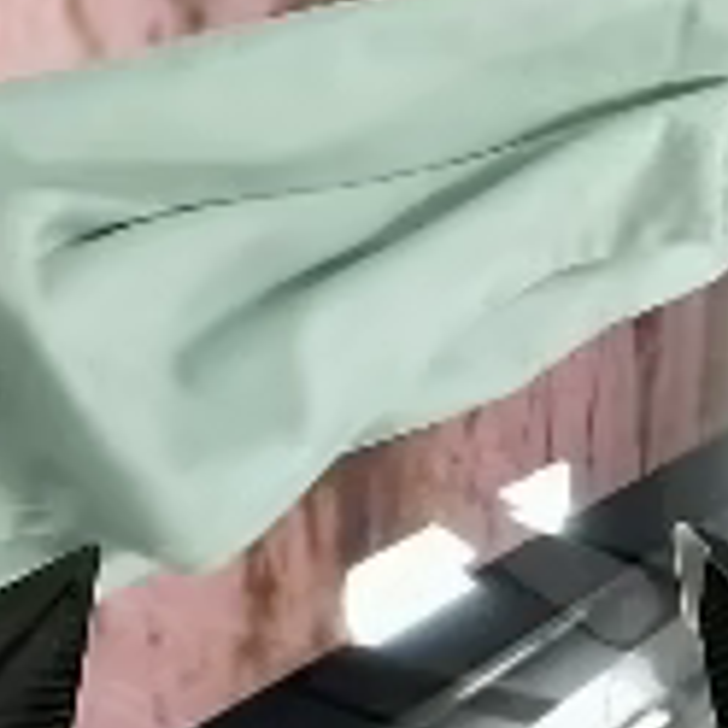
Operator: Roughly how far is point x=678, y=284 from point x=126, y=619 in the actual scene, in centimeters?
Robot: 26.6 centimeters or so.
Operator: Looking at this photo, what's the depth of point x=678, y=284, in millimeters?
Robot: Maybe 542 millimeters.
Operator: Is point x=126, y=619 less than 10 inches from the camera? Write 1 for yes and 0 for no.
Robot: 0
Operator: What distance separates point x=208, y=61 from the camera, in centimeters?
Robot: I'd say 33.1 centimeters.
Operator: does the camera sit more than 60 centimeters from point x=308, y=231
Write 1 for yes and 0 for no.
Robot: 0
